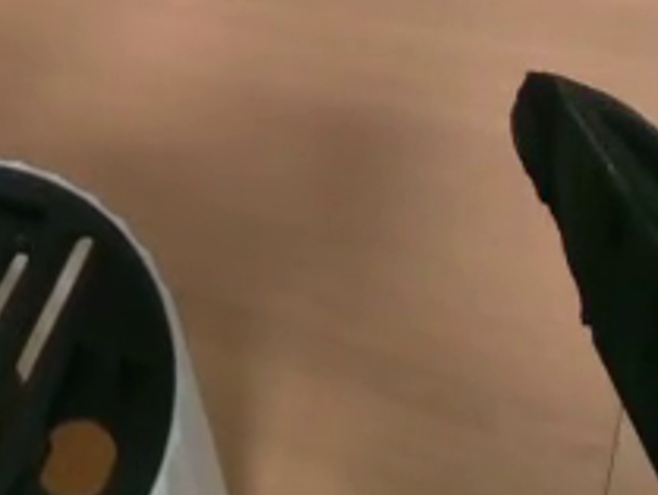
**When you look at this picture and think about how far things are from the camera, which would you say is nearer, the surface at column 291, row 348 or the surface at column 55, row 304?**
The surface at column 55, row 304

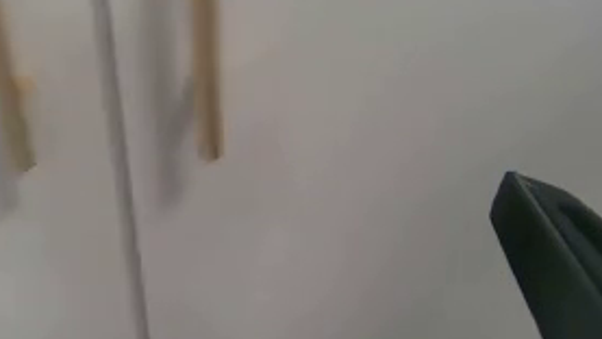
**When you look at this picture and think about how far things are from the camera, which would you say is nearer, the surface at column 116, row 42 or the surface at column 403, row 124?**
The surface at column 116, row 42

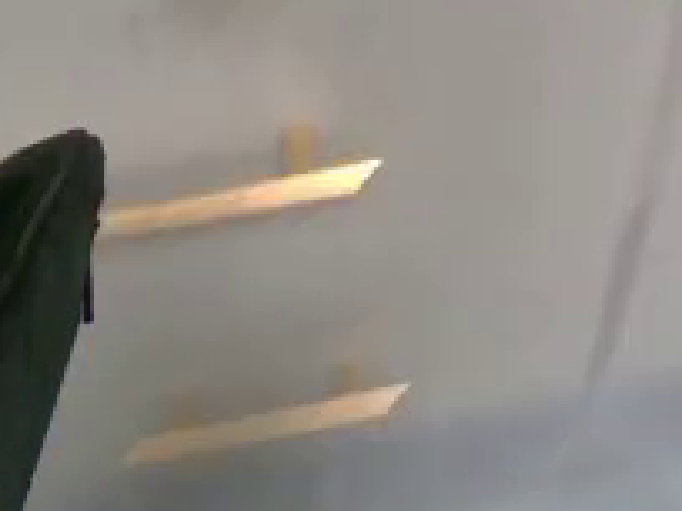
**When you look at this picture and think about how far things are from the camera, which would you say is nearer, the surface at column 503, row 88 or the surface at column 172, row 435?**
The surface at column 503, row 88

